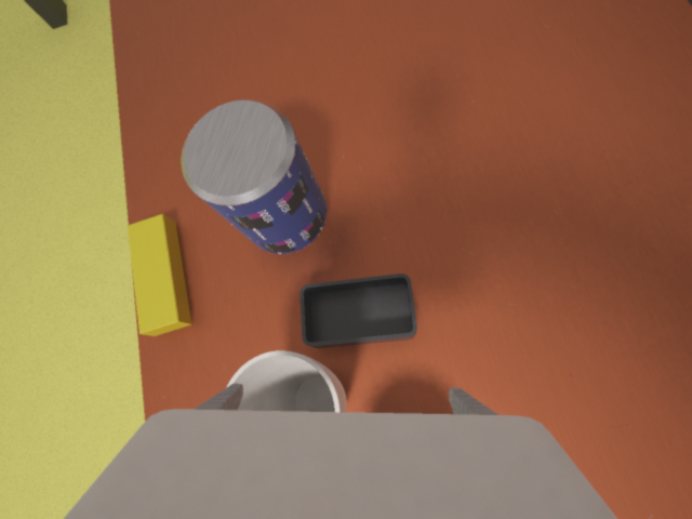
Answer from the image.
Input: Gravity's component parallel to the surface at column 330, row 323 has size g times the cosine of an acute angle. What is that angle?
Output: roughly 90°
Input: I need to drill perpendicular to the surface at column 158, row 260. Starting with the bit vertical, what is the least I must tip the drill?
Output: roughly 0°
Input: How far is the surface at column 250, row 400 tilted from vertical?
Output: roughly 5°
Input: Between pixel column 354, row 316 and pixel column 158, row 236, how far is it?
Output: roughly 0.179 m
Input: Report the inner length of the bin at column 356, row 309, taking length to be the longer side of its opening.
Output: roughly 0.078 m
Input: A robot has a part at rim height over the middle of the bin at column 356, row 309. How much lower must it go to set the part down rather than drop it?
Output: roughly 0.024 m
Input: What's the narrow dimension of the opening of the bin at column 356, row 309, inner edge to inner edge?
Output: roughly 0.041 m
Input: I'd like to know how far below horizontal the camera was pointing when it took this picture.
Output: roughly 72°
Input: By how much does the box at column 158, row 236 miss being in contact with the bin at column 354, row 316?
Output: roughly 0.100 m
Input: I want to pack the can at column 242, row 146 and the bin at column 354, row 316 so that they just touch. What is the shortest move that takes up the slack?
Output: roughly 0.037 m
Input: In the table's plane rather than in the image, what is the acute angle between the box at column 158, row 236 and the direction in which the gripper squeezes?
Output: roughly 73°
